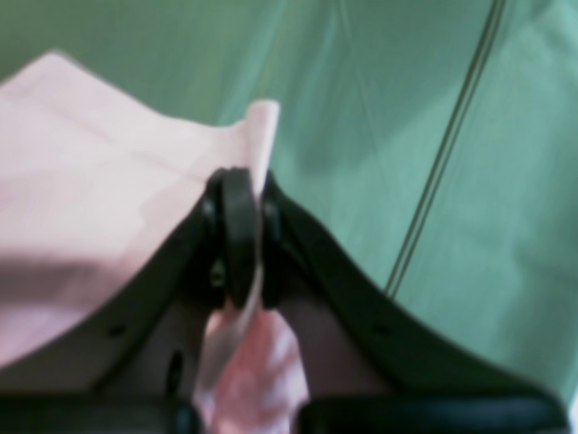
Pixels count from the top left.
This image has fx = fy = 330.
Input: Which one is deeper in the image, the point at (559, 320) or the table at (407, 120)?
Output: point at (559, 320)
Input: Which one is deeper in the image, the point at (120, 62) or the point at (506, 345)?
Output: point at (506, 345)
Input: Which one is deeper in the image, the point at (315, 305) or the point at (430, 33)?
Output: point at (430, 33)
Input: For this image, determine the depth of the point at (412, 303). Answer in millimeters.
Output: 231
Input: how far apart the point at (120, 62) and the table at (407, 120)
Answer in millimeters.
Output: 181
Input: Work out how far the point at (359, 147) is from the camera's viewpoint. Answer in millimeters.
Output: 217
